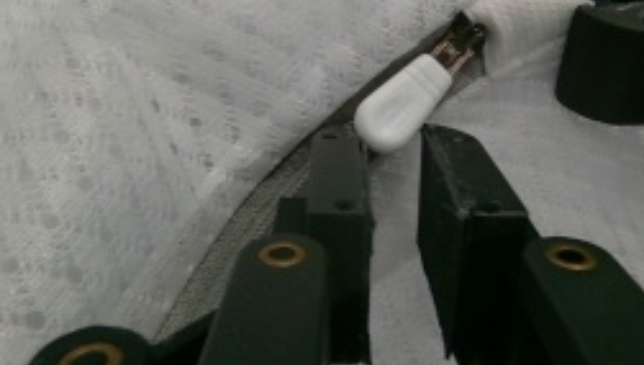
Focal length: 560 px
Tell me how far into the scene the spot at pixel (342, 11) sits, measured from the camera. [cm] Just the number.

11.5

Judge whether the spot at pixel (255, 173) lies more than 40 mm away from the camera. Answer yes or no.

Yes.

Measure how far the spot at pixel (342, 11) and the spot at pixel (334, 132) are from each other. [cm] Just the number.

3.0

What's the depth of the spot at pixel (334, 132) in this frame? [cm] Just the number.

10.0

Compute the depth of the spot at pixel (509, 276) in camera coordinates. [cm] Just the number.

7.0

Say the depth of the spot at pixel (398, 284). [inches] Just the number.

4.9

